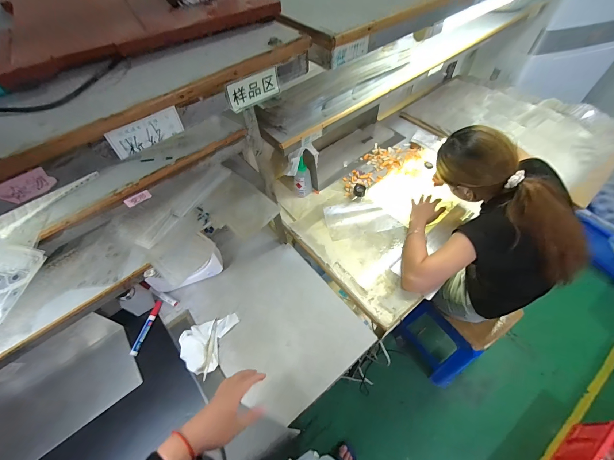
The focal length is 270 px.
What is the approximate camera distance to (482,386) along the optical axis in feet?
4.23

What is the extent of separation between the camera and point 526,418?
1.17 meters

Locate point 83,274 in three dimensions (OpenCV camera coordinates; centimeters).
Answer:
(-42.7, 8.5, 52.0)

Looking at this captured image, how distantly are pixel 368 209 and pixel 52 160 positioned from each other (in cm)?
81.7

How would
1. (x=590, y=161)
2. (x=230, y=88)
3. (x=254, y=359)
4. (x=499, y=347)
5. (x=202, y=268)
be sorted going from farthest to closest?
1. (x=499, y=347)
2. (x=590, y=161)
3. (x=202, y=268)
4. (x=254, y=359)
5. (x=230, y=88)

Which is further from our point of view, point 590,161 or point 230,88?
point 590,161

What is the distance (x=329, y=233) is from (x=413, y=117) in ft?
2.41

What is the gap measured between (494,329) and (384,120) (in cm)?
96.6

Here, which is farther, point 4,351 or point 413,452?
point 413,452

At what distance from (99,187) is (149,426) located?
0.54m

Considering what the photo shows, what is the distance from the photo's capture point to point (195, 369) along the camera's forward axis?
639mm

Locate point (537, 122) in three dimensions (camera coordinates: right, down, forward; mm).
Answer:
(924, -432, 1093)

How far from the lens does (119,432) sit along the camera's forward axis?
0.60 m

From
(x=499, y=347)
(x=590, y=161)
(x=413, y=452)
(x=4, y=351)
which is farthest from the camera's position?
(x=499, y=347)

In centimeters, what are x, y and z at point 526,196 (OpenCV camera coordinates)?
(54.8, -8.3, 68.0)

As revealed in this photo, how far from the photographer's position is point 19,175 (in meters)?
0.20

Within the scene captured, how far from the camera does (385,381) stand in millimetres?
1265

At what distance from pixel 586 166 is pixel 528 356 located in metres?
1.00

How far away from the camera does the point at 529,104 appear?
1157 mm

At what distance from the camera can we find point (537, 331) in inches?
56.41

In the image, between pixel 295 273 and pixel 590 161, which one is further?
pixel 590 161

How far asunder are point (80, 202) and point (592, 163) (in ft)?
4.78

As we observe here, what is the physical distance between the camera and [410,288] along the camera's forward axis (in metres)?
0.73
